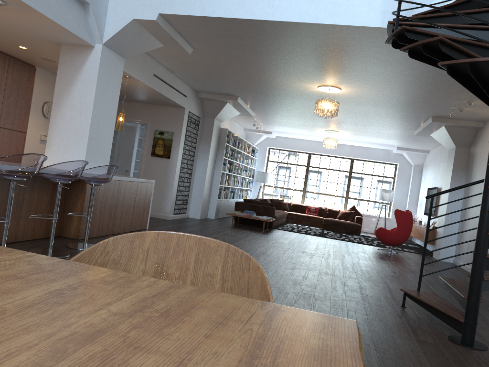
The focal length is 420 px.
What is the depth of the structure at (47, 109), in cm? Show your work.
Edge pixels: (48, 101), (46, 118)
True size ≈ 30.6 cm
Apparent size = √((48 - 46)² + (118 - 101)²) = 17 px
Depth = focal length × true size / apparent size = 420 × 30.6 / 17 = 756.0 cm
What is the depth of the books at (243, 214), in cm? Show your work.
Edge pixels: (236, 213), (252, 215)
True size ≈ 39.3 cm
Apparent size = √((252 - 236)² + (215 - 213)²) = 16 px
Depth = focal length × true size / apparent size = 420 × 39.3 / 16 = 1031.6 cm
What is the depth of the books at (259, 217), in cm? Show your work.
Edge pixels: (252, 216), (268, 218)
True size ≈ 40.6 cm
Apparent size = √((268 - 252)² + (218 - 216)²) = 16 px
Depth = focal length × true size / apparent size = 420 × 40.6 / 16 = 1065.8 cm
